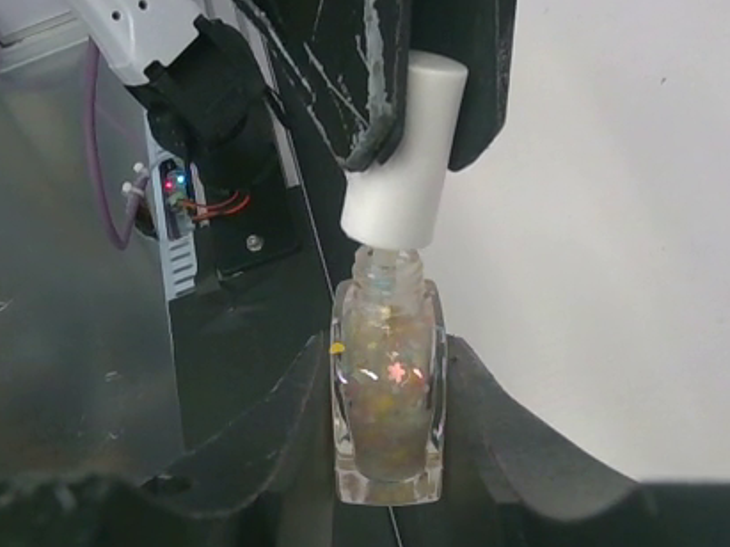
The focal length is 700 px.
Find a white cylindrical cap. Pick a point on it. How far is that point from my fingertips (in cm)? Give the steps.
Where the fingertips would meet: pixel (391, 353), depth: about 14.9 cm
White cylindrical cap: pixel (400, 171), depth: about 10.9 cm
Ahead = object depth - fingertip depth = 10.9 - 14.9 = -4.0 cm
Right of the fingertips: about 0.2 cm
Down from the fingertips: about -3.3 cm
Total distance = sqrt(ahead^2 + right^2 + down^2) = sqrt((-4.0)^2 + 0.2^2 + (-3.3)^2) = 5.2 cm
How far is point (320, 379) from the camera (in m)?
0.118
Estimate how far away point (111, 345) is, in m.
0.539
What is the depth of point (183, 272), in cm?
55.8
